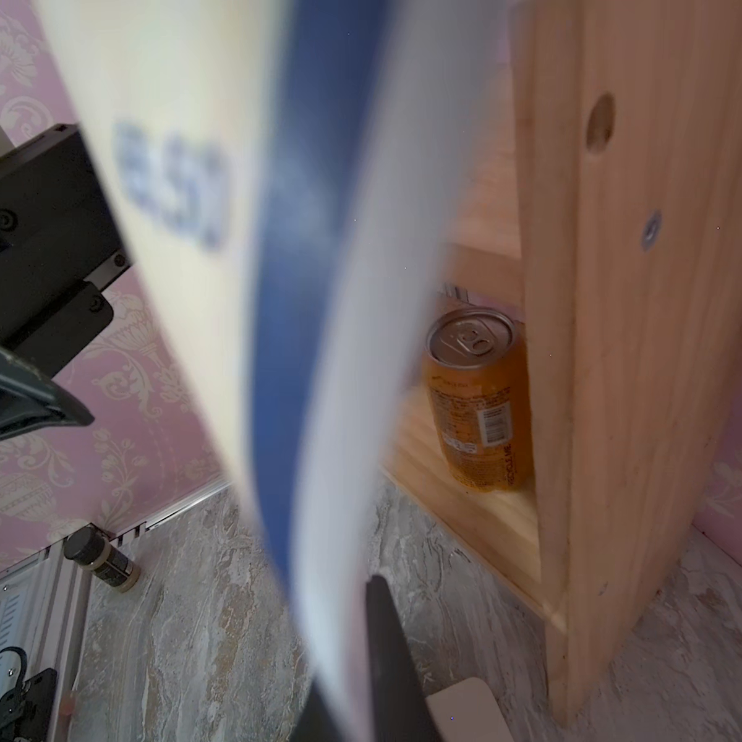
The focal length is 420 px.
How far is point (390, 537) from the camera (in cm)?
53.8
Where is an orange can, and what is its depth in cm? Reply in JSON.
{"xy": [477, 397], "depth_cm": 23.7}
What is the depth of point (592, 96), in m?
0.079
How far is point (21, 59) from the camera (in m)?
0.422
